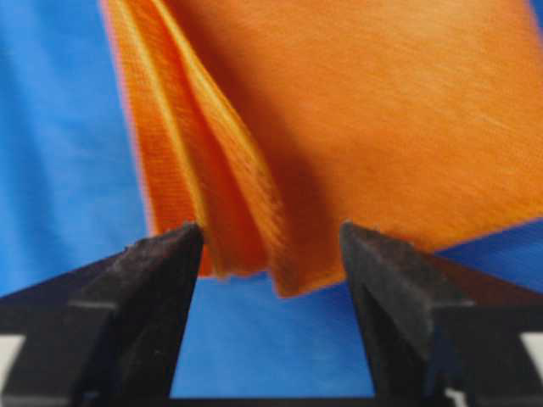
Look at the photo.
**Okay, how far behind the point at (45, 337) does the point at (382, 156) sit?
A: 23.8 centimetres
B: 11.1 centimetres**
B

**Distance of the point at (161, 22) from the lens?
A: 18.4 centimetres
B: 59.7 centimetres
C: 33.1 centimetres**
A

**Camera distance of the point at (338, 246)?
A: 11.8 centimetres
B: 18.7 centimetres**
B

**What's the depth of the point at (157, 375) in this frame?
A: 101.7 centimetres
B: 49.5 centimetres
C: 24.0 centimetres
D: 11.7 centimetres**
D

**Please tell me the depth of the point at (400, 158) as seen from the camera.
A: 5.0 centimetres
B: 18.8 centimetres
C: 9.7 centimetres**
B

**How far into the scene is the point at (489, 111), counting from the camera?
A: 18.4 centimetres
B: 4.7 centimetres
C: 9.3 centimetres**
A

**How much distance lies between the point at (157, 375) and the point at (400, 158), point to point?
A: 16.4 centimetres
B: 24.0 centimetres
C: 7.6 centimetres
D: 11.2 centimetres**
D

